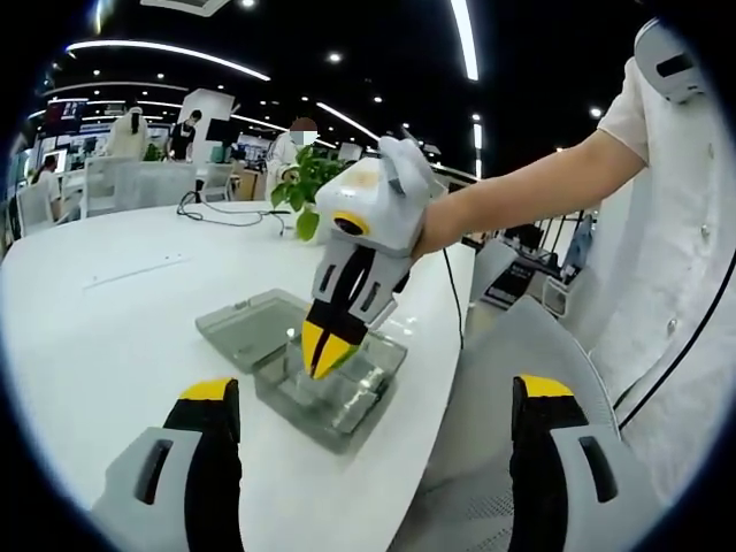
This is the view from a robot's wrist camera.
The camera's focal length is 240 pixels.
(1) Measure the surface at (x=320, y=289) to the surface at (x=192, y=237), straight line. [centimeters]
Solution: Close to 57.6 centimetres.
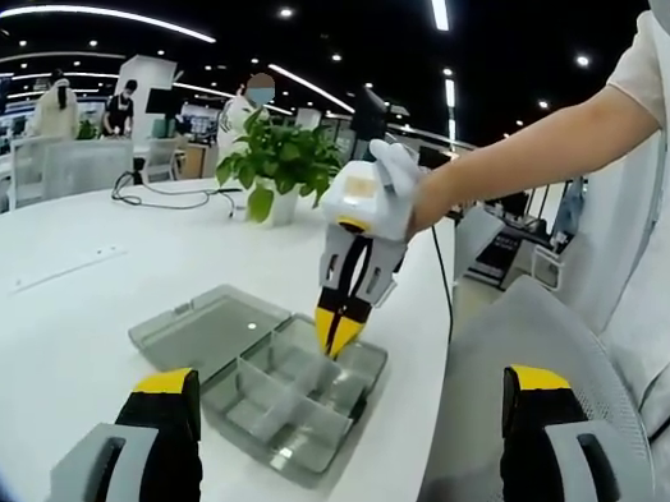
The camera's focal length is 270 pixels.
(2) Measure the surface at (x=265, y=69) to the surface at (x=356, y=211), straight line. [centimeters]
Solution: Close to 576.5 centimetres.
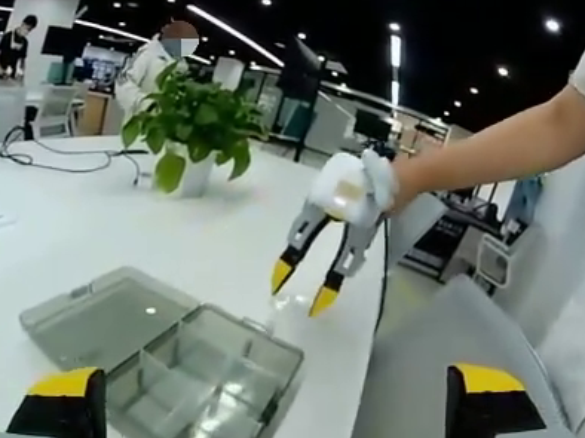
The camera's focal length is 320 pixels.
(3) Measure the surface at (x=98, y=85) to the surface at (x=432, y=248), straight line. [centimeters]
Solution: Close to 536.0 centimetres.
